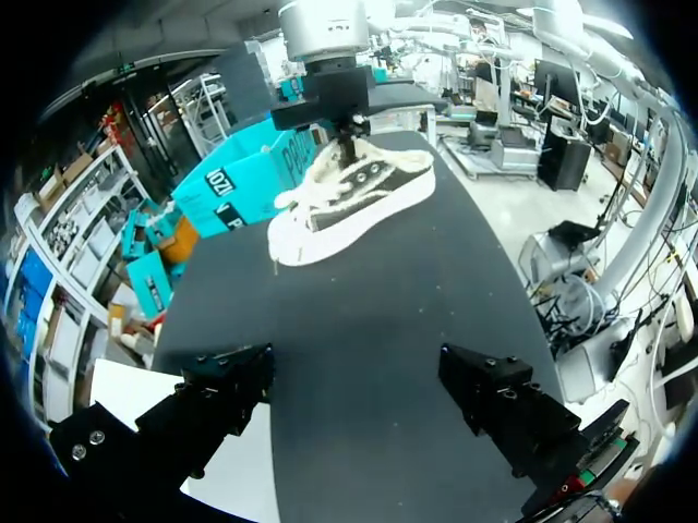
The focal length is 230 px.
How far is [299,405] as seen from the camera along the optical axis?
9.44 inches

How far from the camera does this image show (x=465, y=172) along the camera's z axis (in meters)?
1.717

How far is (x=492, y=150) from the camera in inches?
62.11

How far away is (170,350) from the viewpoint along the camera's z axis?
318 mm

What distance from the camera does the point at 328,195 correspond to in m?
0.282

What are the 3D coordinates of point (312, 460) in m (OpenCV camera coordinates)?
(-0.049, 0.221, 0.193)

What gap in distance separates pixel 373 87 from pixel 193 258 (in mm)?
2098

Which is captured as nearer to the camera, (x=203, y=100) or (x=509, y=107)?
(x=509, y=107)

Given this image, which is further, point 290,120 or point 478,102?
point 478,102

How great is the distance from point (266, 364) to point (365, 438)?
19.0 cm

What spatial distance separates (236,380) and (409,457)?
22.4 cm

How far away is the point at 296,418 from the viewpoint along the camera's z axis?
0.753 ft

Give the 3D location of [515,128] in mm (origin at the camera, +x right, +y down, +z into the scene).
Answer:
(1340, -1173, 1315)

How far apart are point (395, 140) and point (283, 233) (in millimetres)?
552

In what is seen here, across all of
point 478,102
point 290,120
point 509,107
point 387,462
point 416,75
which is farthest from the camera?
point 416,75

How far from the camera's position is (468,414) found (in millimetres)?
69

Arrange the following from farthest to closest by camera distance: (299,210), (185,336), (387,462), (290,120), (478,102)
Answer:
(478,102) → (185,336) → (299,210) → (290,120) → (387,462)

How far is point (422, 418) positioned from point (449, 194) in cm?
41.1

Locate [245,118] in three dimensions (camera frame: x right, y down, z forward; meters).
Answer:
(-0.804, -1.101, 1.293)

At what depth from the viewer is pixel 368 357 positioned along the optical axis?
267 mm

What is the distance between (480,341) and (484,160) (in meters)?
2.017

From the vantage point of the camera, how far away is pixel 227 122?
2646 millimetres

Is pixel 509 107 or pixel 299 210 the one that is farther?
pixel 509 107
